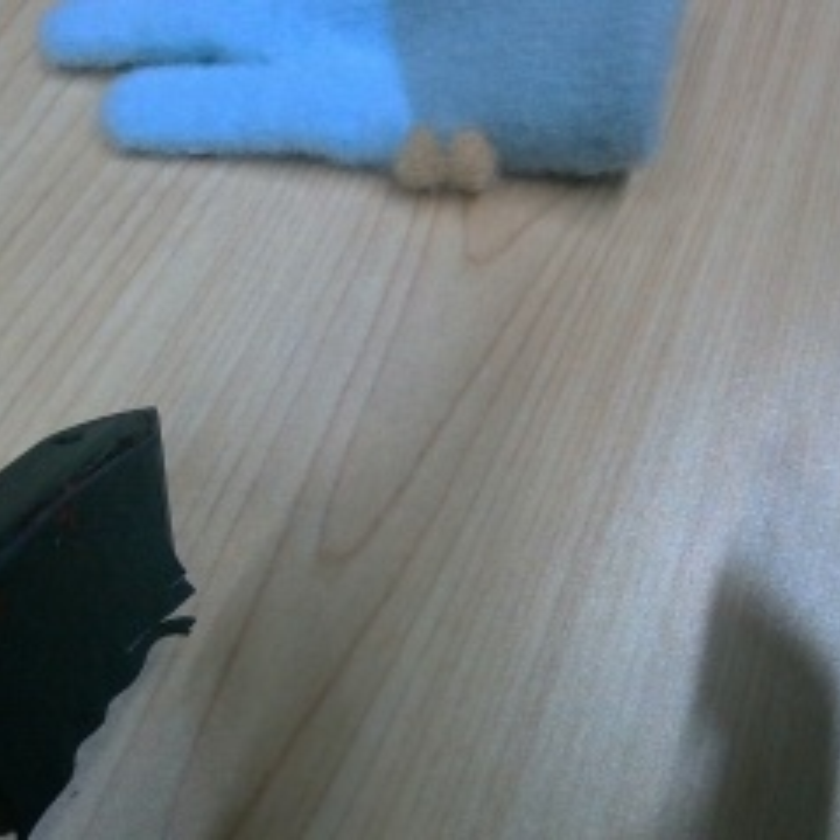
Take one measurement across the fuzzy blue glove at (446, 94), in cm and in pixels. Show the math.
Real size ~ 10.3 cm
Opposite edges: (110, 94), (663, 94)
Size in the image = 663 - 110 = 553 px
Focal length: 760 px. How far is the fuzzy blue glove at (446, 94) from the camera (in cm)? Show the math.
Depth = focal length * real size / size in the image = 760 * 10.3 / 553 = 14.2 cm
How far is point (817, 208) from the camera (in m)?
0.143
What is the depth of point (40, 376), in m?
0.123
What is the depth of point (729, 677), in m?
0.103
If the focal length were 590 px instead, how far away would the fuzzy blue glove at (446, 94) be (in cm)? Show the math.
Depth = focal length * real size / size in the image = 590 * 10.3 / 553 = 11.0 cm
